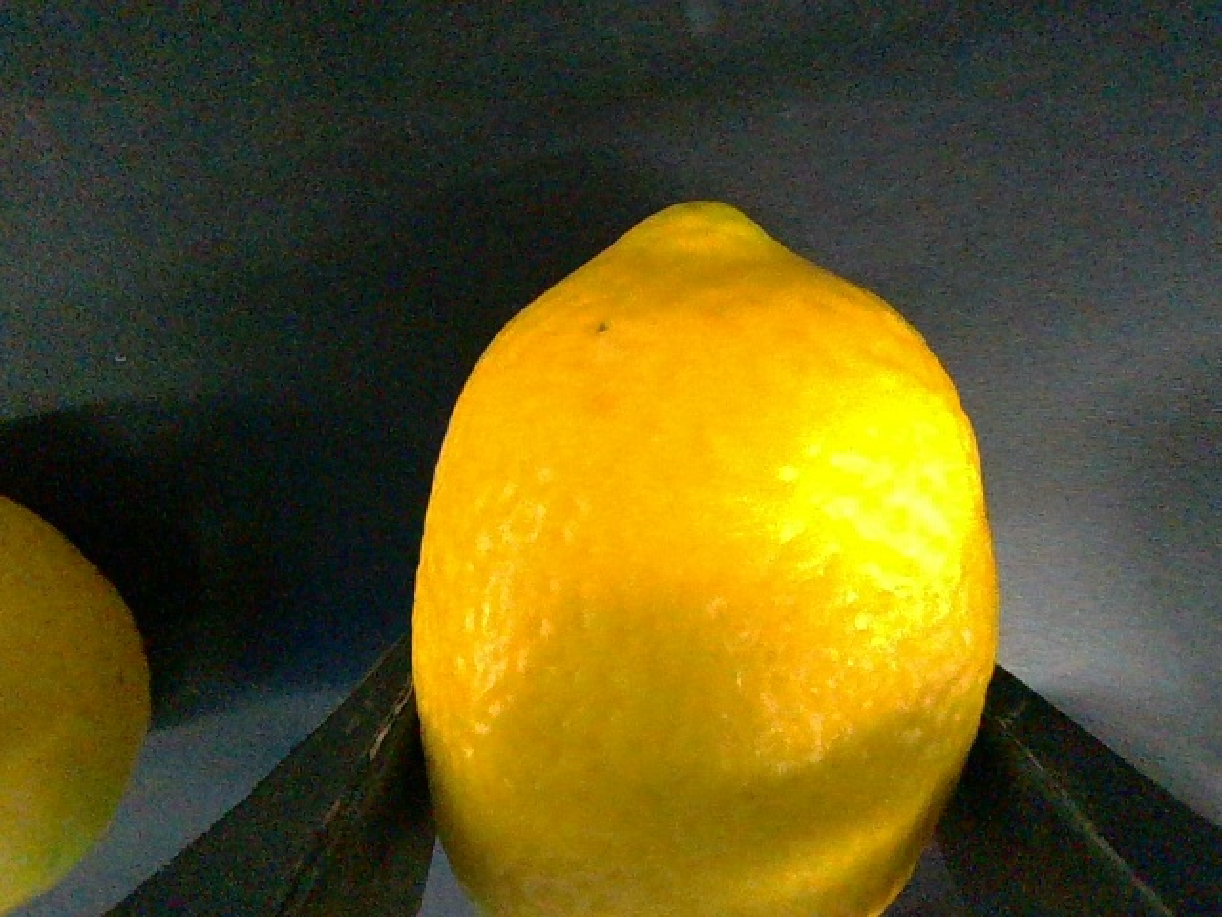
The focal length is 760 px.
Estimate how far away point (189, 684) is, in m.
0.133
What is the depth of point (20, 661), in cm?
9.2
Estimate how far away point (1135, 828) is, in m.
0.063
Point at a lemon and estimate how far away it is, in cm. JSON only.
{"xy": [705, 574], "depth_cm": 6.1}
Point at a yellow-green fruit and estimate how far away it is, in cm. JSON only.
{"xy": [60, 705], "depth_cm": 9.5}
